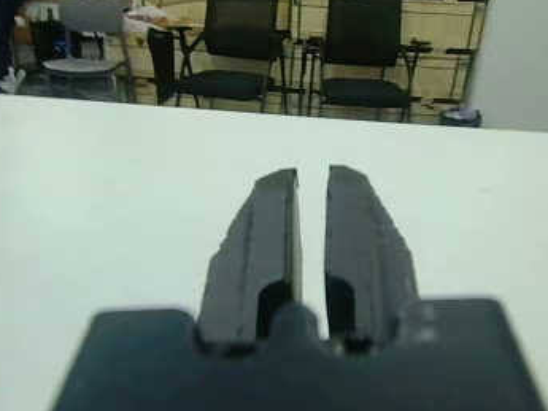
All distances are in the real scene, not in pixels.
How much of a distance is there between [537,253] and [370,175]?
0.606 feet

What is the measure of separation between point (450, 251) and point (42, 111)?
57.5cm

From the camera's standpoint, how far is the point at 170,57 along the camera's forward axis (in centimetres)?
244.9

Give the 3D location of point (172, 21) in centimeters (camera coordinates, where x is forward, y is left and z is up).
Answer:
(283.5, 60.0, 109.5)

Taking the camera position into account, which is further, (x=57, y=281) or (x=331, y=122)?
(x=331, y=122)

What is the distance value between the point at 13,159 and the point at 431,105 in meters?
2.538

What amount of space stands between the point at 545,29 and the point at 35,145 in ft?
7.733

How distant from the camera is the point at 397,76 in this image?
259.2 cm

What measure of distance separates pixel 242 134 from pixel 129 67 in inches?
99.80

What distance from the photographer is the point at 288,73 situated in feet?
8.899

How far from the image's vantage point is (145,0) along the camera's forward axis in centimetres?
293.1

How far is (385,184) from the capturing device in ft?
1.547

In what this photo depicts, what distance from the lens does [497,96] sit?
231.4cm

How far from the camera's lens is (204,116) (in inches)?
26.51

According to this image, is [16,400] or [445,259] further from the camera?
[445,259]

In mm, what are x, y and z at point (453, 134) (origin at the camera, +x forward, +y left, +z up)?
(636, -249, 99)

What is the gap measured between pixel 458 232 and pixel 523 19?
7.347 feet

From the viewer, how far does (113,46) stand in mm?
2948

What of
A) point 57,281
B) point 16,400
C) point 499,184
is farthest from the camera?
point 499,184

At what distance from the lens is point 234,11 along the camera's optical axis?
2598mm

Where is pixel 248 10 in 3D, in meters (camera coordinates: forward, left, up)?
(2.574, 0.137, 1.067)

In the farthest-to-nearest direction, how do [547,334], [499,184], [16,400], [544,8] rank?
[544,8] → [499,184] → [547,334] → [16,400]

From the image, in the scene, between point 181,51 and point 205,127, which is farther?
point 181,51
